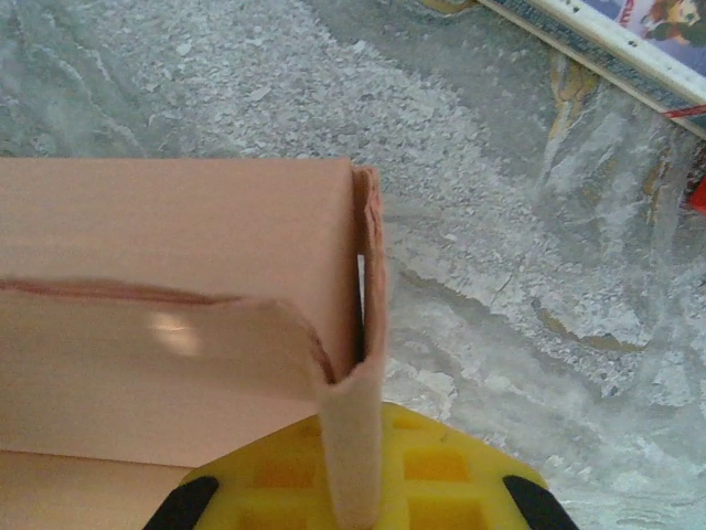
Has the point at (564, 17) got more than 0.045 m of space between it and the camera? yes
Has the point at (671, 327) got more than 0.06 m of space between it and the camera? yes
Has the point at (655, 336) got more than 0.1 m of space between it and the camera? yes
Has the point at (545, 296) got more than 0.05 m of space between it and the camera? yes
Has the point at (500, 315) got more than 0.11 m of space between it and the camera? yes
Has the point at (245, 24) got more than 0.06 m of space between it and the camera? yes
